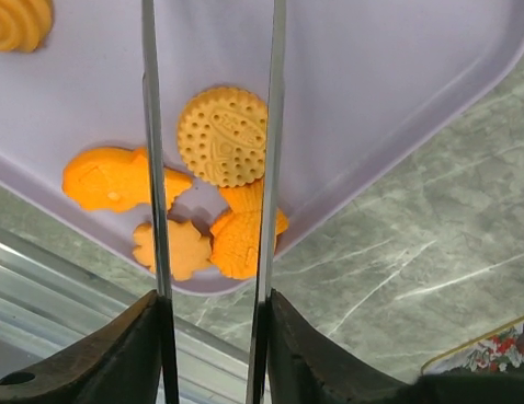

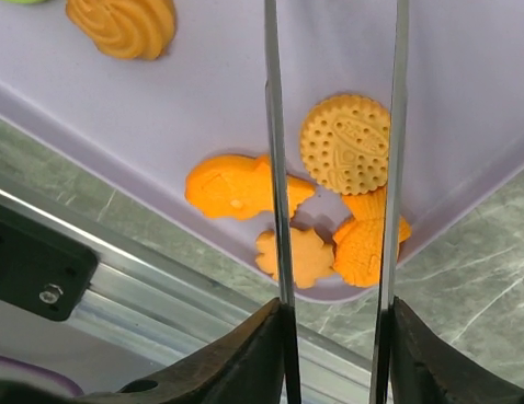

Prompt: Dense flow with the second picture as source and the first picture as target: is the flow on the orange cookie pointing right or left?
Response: left

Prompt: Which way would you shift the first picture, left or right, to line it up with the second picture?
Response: right

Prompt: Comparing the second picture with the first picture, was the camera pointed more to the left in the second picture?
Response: yes

